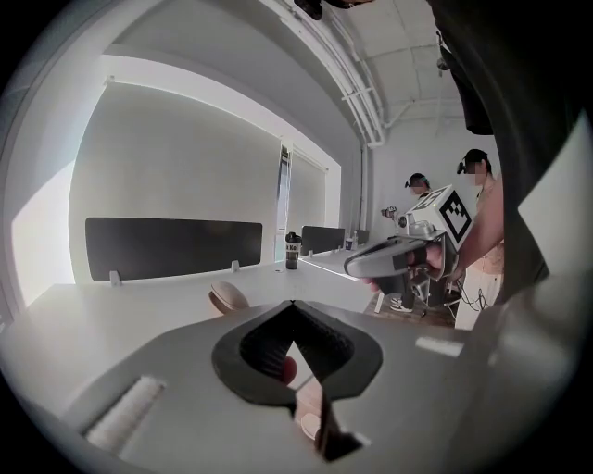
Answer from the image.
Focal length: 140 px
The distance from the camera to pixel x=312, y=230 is 1.106 m.
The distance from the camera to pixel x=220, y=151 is 0.703 m.
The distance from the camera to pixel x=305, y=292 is 0.531 m.
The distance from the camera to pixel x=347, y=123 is 1.880 m.
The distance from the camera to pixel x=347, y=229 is 1.913 m.
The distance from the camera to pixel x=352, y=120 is 1.904 m.
